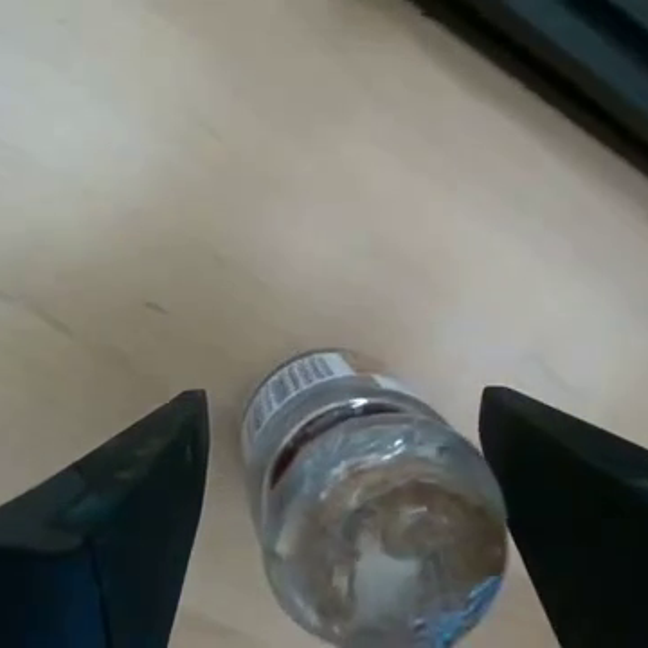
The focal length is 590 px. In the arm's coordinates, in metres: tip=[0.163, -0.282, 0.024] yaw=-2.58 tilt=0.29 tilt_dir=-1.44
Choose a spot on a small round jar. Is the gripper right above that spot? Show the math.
Small round jar: at (375, 513)
Going straight down, the gripper lands at: (340, 422)
Offset right in the picture ≈ -0.001 m
Offset up in the picture ≈ -0.007 m
Picture right, in the arm's axes = (cos(yaw), sin(yaw)) = (cos(-2.58), sin(-2.58)) = (-0.846, -0.533)
Picture up, in the arm's axes = (-sin(yaw), cos(yaw)) = (0.533, -0.846)
Move = offset right × picture right + offset up × picture up = -0.001 × (-0.846, -0.533) + (-0.007) × (0.533, -0.846) = (-0.003, 0.006) m
New position = tip + move = (0.163, -0.282) + (-0.003, 0.006) = (0.160, -0.276) m
Distance to move = √((-0.003)² + 0.006²) = 0.007 m
Lined up (within 0.02 m)? 0.007 < 0.02, so yes
